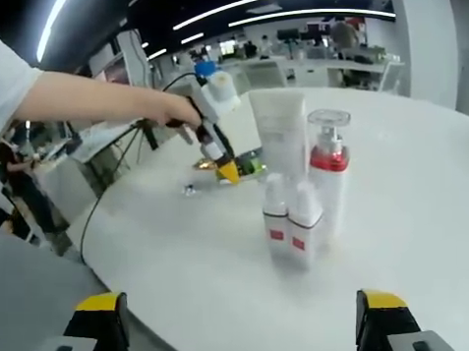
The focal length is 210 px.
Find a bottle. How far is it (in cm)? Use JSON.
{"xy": [305, 206], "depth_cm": 17.8}
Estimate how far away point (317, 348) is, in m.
0.16
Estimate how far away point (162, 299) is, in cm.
24.6
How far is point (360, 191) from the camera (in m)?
0.32
